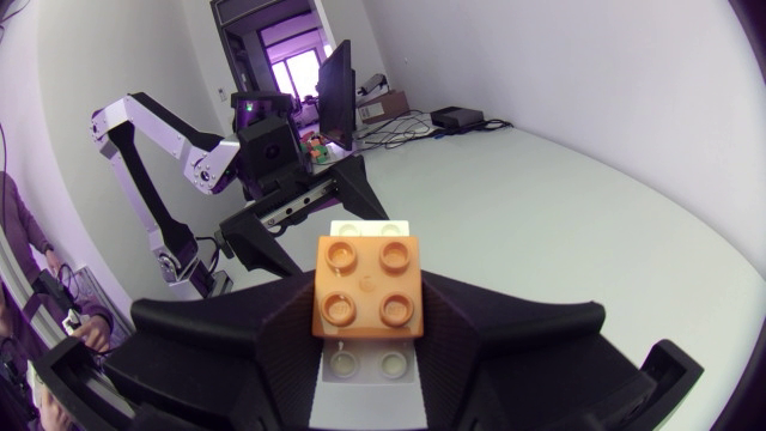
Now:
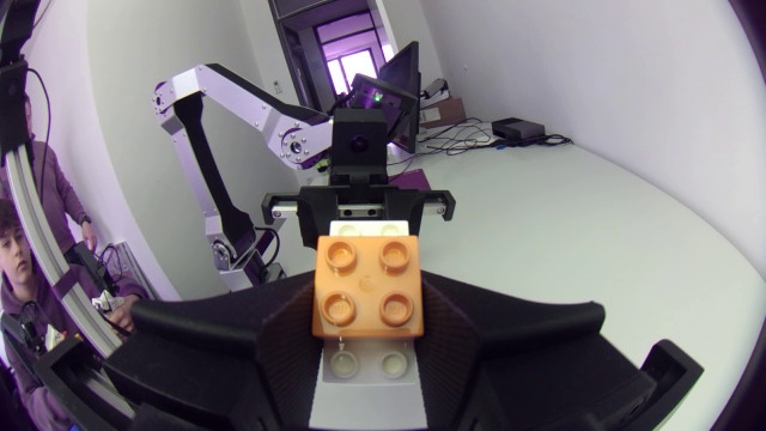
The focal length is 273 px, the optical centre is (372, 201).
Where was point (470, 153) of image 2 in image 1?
[409, 145]
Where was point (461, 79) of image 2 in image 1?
[403, 72]
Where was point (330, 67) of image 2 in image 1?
[275, 70]
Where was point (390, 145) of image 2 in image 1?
[331, 144]
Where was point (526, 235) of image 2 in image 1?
[460, 221]
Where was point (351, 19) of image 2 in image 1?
[294, 20]
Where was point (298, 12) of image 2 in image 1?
[241, 17]
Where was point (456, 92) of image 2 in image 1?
[399, 86]
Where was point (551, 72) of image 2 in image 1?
[487, 59]
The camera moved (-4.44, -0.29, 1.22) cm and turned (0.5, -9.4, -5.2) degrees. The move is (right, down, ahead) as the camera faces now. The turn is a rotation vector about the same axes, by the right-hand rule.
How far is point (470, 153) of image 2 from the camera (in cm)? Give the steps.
Match in image 1: (409, 145)
Lens distortion: small
With the camera's turn undone = (409, 145) rotated by (-0.5, 9.4, 5.2) degrees = (461, 151)
Disparity in x = 461 - 470 = -9 px, too small to triangulate
Estimated depth ~ 91.7 cm
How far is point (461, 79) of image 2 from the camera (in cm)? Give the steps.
Match in image 1: (403, 72)
Lens distortion: too large to triangulate
Estimated depth ~ 186.2 cm
